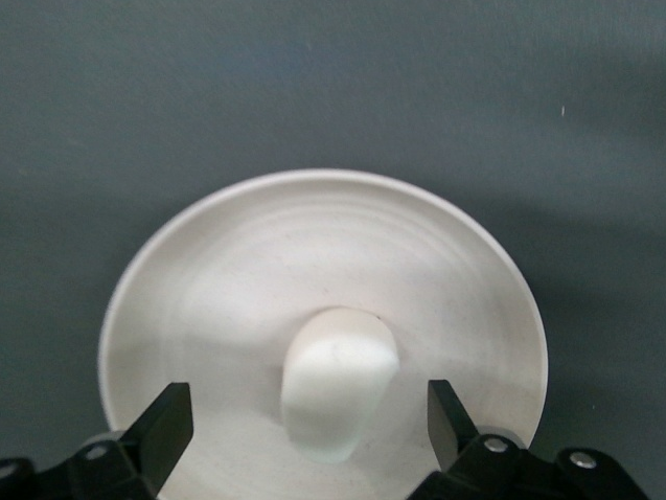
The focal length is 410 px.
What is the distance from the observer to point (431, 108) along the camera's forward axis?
180 millimetres

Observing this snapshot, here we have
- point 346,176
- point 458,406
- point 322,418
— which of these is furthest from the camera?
point 322,418

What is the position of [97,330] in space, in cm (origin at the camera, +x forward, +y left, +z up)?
(21.0, 12.2, -4.2)

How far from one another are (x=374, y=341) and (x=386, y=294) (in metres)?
0.023

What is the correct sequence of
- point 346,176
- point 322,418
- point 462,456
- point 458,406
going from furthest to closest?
point 322,418 → point 346,176 → point 458,406 → point 462,456

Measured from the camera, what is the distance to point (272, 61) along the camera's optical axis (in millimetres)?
177

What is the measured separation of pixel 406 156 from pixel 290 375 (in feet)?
0.379

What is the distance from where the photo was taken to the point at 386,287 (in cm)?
19.0

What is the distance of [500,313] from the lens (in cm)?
18.5

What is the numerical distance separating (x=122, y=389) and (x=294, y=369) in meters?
0.079

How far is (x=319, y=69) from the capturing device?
17.7cm

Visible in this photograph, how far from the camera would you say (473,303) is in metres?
0.187

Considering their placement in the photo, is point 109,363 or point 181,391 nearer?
point 181,391

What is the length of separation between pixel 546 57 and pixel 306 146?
0.366 ft

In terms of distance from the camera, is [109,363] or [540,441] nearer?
[109,363]

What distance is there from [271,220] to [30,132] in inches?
4.64

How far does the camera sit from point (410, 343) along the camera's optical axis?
0.197m

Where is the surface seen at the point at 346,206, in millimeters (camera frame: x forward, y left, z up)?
(180, -6, 19)

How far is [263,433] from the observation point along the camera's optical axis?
20.8 cm

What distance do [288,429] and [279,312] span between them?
0.197 feet

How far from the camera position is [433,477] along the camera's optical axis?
8.7 cm

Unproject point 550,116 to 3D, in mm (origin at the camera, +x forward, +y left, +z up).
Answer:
(181, -98, 60)
